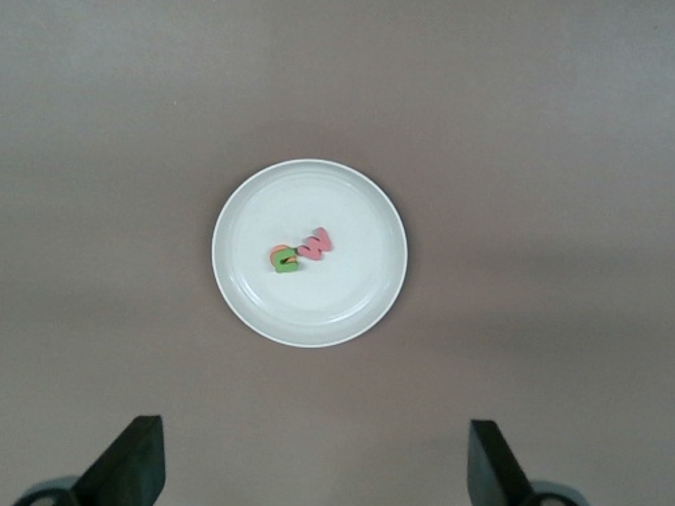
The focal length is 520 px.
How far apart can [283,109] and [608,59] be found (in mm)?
325

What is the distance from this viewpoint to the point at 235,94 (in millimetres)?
515

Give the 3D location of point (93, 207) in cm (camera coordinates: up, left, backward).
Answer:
(4.8, 25.5, -54.7)

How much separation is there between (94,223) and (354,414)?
353mm

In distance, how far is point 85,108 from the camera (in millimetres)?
522

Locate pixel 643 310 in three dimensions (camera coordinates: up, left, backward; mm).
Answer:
(-63, -336, -557)

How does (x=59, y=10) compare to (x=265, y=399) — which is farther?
(x=265, y=399)

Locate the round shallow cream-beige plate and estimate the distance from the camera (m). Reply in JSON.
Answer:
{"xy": [242, 207], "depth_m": 0.529}

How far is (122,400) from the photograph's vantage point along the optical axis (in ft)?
1.981

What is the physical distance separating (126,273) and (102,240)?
0.042m

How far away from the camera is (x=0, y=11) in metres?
0.501

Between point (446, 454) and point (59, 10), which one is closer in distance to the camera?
point (59, 10)

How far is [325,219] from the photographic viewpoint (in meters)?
0.537

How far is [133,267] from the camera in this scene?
0.563 m

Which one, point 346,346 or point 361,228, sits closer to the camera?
point 361,228

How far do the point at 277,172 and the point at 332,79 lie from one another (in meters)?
0.106

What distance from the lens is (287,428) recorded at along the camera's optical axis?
0.606 metres

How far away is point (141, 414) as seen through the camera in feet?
1.992
